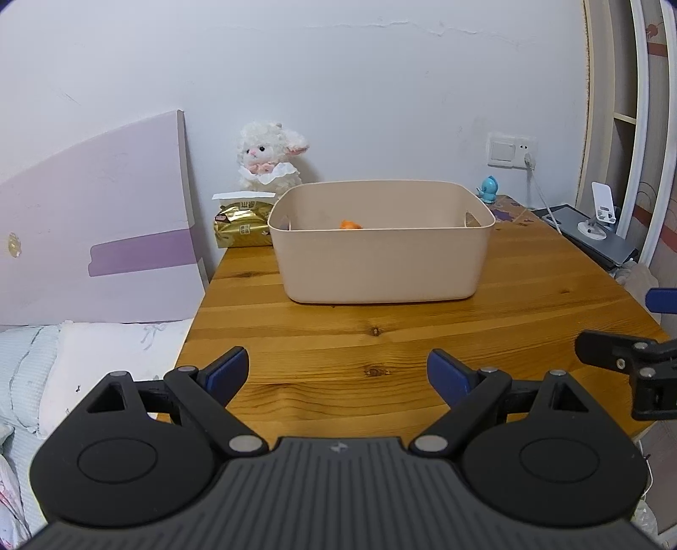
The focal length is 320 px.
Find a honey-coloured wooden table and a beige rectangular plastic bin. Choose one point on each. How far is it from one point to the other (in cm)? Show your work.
Honey-coloured wooden table: at (381, 334), depth ≈ 38.5 cm
Beige rectangular plastic bin: at (381, 254), depth ≈ 37.3 cm
Gap in the image plane ≈ 9.8 cm
Depth gap = 38.5 - 37.3 = 1.2 cm
Straight-line distance = sqrt(gap in the image plane^2 + depth gap^2) = sqrt(9.8^2 + 1.2^2) = 9.9 cm
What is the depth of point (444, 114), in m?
0.70
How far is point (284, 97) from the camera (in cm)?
66.0
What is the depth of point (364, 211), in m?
0.55
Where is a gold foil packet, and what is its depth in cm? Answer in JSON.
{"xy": [242, 224], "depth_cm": 59.1}
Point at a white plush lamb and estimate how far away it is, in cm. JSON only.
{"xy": [271, 163], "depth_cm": 63.9}
